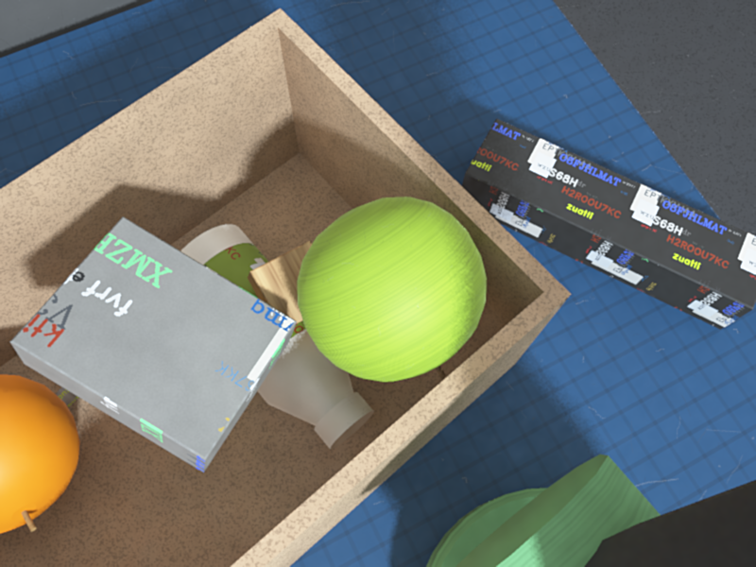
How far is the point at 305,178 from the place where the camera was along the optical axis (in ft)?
1.46

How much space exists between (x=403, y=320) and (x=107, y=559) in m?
0.22

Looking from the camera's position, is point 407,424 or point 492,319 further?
point 492,319

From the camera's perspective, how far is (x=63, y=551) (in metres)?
0.36

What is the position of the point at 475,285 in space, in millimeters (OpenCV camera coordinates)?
(39, 1, 277)

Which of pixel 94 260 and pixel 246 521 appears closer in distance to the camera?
pixel 94 260

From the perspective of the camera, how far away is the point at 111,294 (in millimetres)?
292

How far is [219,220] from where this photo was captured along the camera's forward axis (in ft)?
1.42

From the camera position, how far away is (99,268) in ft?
0.97

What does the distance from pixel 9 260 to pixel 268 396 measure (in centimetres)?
14.2

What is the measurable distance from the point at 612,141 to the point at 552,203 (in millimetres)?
96

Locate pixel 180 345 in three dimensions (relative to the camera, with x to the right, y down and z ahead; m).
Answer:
(-0.083, 0.026, 0.290)

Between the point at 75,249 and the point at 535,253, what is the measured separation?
266mm

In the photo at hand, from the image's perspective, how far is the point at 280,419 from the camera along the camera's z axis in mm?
390

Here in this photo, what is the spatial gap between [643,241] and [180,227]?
271 mm

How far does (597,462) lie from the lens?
270 millimetres

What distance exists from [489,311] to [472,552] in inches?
4.66

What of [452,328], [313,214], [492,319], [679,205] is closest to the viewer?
[452,328]

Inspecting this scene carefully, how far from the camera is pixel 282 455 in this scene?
15.05 inches

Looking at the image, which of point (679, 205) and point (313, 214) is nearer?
point (679, 205)

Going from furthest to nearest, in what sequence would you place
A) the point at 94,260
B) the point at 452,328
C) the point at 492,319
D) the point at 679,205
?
the point at 679,205 → the point at 492,319 → the point at 94,260 → the point at 452,328

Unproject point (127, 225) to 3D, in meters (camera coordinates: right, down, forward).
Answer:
(-0.111, -0.026, 0.307)

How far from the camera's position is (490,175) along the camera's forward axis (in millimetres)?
406
